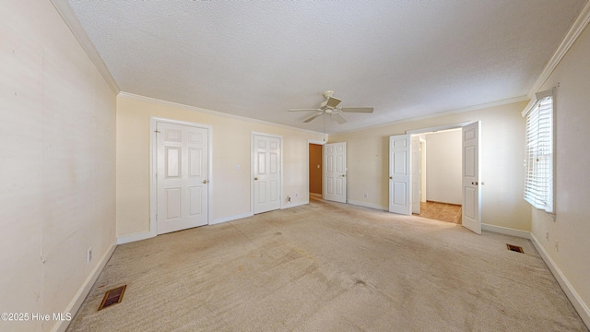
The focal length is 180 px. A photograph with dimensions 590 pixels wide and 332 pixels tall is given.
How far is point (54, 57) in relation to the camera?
1343 millimetres

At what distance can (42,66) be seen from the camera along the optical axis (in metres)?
1.21

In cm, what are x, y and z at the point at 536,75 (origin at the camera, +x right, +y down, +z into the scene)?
(322, -121, 238)

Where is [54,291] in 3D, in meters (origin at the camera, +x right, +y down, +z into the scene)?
(-1.75, 0.92, 1.30)

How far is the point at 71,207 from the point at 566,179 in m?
4.71

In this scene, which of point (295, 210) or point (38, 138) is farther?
point (295, 210)

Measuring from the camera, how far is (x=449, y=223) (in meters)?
3.87

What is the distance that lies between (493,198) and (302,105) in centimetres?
406

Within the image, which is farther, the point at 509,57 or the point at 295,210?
the point at 295,210

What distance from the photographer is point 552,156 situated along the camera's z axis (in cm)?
210

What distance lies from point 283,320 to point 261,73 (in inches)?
103

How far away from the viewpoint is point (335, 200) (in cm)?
615

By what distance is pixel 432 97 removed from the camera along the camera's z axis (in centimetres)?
309

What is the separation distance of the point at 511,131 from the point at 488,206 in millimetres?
1426

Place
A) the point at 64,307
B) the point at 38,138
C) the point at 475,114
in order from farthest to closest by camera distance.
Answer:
1. the point at 475,114
2. the point at 64,307
3. the point at 38,138

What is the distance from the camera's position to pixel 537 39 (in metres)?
1.72

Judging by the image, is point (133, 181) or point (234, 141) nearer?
point (133, 181)

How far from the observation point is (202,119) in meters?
3.74

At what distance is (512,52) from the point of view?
6.29 ft

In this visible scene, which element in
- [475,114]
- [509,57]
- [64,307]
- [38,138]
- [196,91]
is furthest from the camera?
[475,114]

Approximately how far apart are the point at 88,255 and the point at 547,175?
17.7ft

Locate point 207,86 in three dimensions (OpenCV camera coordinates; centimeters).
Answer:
(-130, -119, 268)

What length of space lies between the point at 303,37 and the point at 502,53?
2186 millimetres
